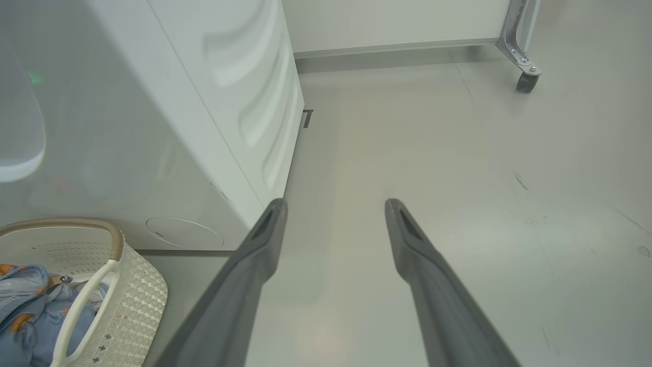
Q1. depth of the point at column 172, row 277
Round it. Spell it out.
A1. forty-four centimetres

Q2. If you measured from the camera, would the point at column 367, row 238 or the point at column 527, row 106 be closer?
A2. the point at column 367, row 238

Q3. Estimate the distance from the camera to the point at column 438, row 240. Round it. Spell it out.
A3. forty-one centimetres

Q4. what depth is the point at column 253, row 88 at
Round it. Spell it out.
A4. thirty-seven centimetres

